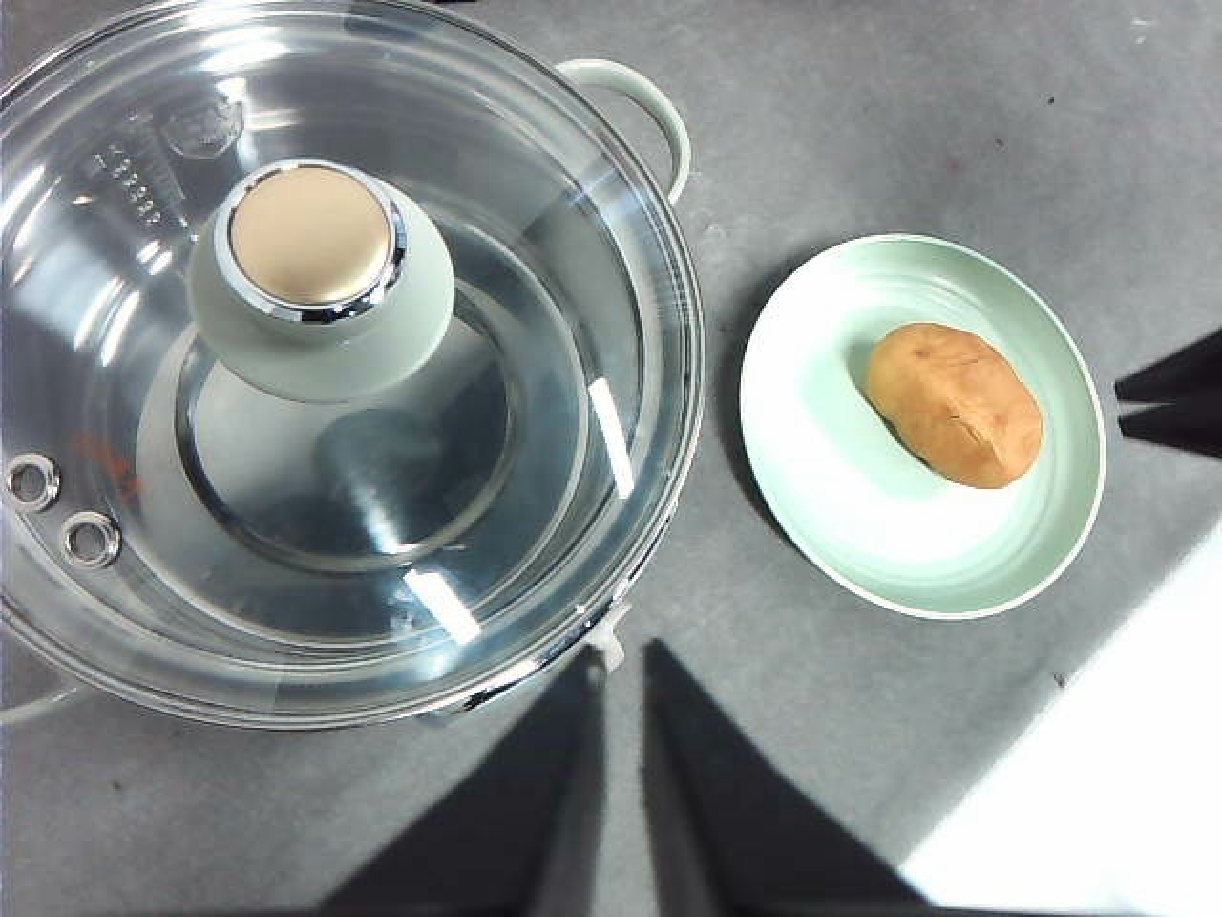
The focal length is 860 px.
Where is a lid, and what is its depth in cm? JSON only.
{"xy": [312, 533], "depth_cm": 36.1}
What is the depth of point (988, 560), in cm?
46.1
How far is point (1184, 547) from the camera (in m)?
0.49
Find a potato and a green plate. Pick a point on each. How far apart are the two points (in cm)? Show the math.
Potato: at (951, 396), depth: about 42.7 cm
Green plate: at (927, 545), depth: about 45.7 cm
Offset across the image: about 7.6 cm
Depth offset = 45.7 - 42.7 = 3.0 cm
Total distance = sqrt(offset across the image^2 + depth offset^2) = sqrt(7.6^2 + 3.0^2) = 8.2 cm
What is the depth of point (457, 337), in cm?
39.4
